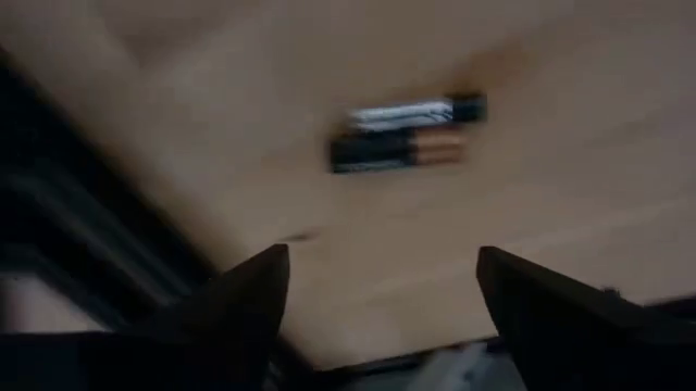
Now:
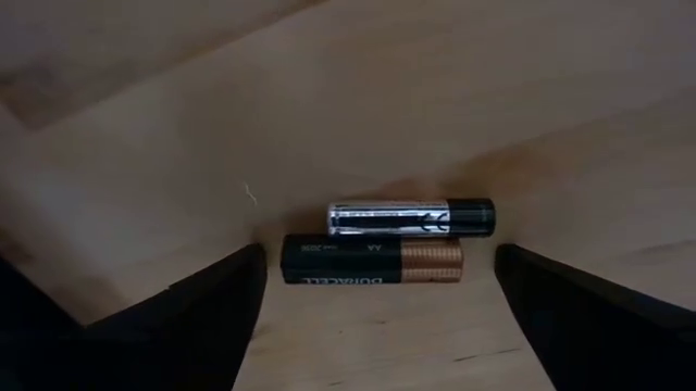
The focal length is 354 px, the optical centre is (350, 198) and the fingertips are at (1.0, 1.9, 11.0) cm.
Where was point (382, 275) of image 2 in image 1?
[401, 158]
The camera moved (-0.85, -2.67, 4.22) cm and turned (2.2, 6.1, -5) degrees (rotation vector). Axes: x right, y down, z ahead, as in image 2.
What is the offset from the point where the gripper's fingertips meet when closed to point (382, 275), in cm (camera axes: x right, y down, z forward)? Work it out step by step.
Same point in image 1: (401, 158)
Lens distortion: small
With the camera's turn undone = (401, 158) rotated by (-2.2, -6.1, 5) degrees = (366, 175)
Parallax in y = 175 - 275 = -100 px
Pixels from centre = 175 - 198 = -23 px
Depth = (focal length * move down - pixels from centre * move ahead) / parallax = (354 * (-2.67) - (-23) * 4.22) / (-100) = (-945.18 - (-97.06)) / (-100) = -848.12 / (-100) = 8.5 cm
Right of the camera = (x - centre x) * depth / focal length = (382 - 350) * 8.5 / 354 = 0.8 cm
Down from the camera = (y - centre y) * depth / focal length = (275 - 198) * 8.5 / 354 = 1.8 cm
Offset = (right, down, depth) - fingertips = (0.8, 1.8, 8.5) - (1.0, 1.9, 11.0) = (-0.2, -0.1, -2.5) cm
Between the fingers? yes
